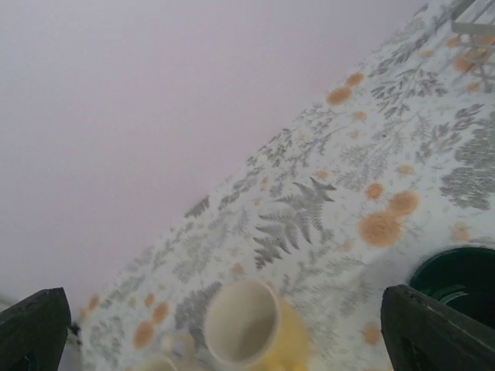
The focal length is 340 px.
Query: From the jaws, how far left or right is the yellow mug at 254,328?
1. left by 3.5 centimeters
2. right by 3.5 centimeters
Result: 2
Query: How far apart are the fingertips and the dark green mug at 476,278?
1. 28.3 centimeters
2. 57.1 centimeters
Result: 1
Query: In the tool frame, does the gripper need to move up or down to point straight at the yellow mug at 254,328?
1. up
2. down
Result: 2
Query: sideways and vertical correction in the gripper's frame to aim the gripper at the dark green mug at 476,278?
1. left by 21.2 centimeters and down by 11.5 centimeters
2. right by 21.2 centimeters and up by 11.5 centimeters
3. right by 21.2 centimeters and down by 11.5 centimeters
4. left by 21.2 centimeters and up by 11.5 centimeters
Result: 3
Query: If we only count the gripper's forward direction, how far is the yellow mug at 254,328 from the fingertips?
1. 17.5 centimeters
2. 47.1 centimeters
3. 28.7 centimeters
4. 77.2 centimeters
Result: 1
